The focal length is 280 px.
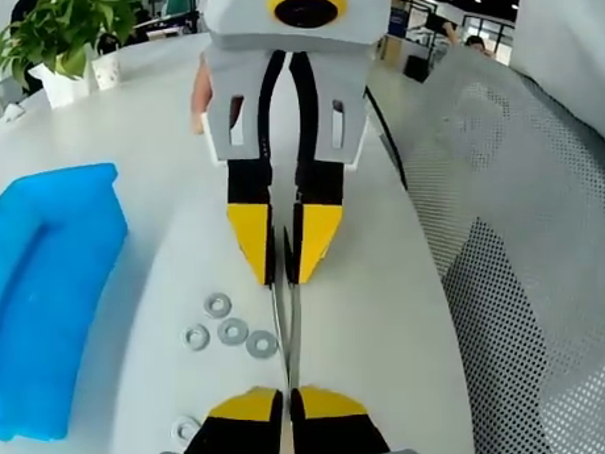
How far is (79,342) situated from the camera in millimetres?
105

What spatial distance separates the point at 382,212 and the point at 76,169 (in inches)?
9.06

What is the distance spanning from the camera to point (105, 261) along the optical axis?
141mm

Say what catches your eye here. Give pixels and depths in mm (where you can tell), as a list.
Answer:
- mesh office chair [516, 249]
- tweezers [295, 328]: 140 mm

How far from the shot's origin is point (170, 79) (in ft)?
1.517

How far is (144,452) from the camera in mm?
80

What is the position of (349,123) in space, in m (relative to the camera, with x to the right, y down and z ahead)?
(0.024, -0.053, 0.133)

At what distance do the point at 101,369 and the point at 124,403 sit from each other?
0.024 m

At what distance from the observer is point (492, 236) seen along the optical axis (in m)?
0.185

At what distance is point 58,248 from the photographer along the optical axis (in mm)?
151

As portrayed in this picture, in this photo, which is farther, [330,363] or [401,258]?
[401,258]

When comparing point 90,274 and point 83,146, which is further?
point 83,146

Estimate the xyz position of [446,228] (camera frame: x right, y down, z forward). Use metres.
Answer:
(0.127, -0.002, 0.223)

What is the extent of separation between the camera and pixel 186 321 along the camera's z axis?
134 mm

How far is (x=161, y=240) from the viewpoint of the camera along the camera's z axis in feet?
0.561

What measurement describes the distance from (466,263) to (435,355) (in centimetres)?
9.4

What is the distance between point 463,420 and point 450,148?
236 millimetres

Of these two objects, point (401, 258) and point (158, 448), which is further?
point (401, 258)
